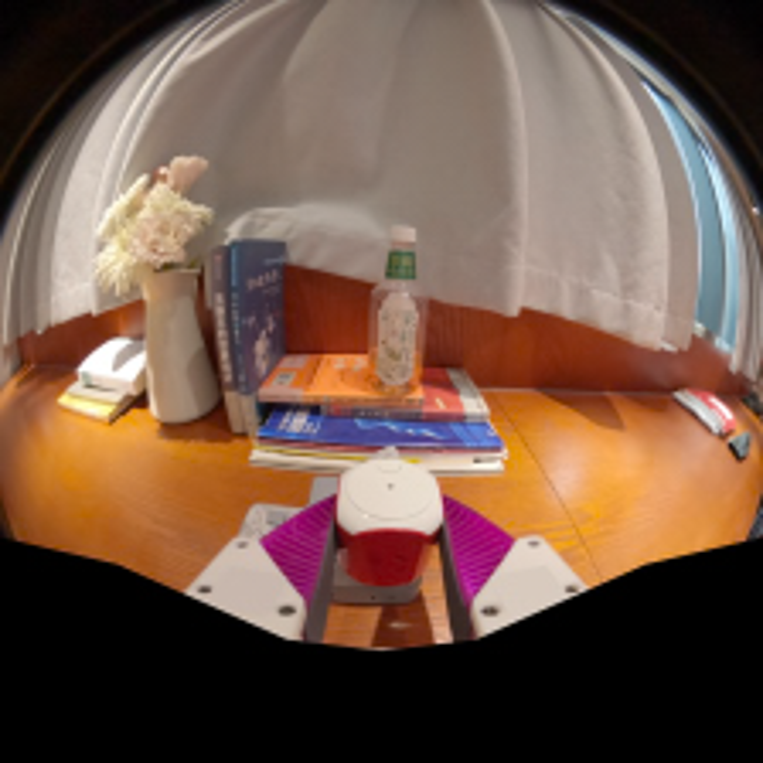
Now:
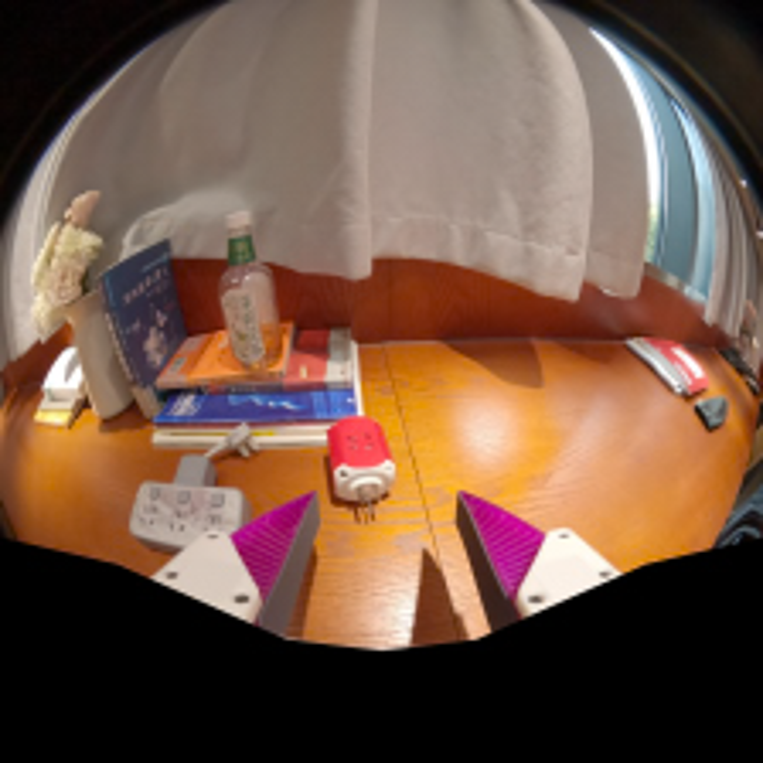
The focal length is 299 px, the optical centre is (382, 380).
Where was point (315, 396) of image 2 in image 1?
[454, 428]
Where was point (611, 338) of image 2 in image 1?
[662, 391]
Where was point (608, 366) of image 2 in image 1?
[664, 414]
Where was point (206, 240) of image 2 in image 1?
[332, 253]
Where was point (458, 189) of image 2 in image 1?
[568, 249]
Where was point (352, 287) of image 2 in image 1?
[471, 329]
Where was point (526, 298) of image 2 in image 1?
[605, 353]
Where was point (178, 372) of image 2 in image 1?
[290, 386]
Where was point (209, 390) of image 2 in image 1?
[330, 409]
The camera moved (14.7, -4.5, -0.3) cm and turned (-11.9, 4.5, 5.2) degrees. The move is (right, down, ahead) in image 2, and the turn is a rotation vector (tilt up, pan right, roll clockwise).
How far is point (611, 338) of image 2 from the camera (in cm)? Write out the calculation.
Same point in image 1: (662, 391)
Lens distortion: too large to triangulate
Depth by eye ≈ 59.6 cm
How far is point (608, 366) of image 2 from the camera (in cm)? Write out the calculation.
Same point in image 1: (664, 414)
Lens distortion: too large to triangulate
Depth by eye ≈ 49.5 cm
